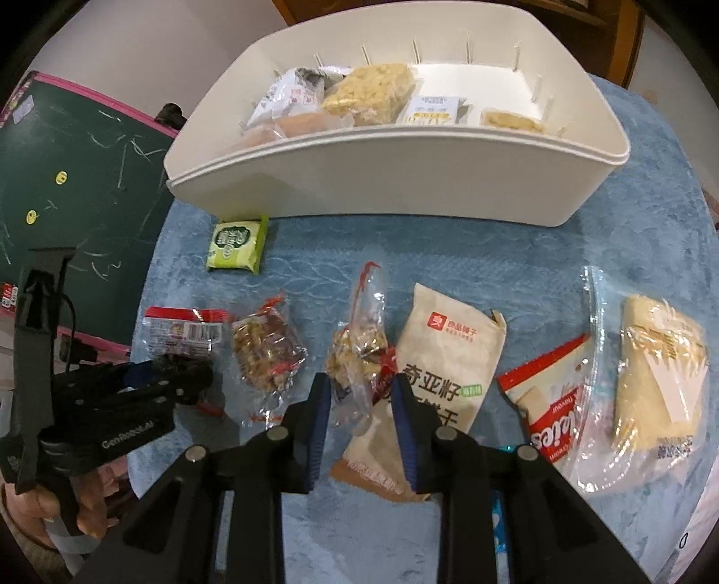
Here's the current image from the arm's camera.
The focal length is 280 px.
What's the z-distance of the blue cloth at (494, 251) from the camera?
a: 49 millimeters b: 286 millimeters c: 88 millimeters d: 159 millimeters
d
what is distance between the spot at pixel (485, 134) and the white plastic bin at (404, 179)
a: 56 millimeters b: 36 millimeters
a
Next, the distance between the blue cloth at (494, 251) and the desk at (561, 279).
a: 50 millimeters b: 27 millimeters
a
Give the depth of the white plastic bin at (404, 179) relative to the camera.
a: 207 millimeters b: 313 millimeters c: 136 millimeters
c
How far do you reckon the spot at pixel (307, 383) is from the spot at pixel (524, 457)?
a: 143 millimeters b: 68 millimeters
a
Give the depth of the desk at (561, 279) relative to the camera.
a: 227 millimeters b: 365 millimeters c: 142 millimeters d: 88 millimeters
c
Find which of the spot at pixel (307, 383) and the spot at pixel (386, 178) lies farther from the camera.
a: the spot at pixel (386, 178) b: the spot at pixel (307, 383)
b
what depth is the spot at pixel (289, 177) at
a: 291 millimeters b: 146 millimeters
b
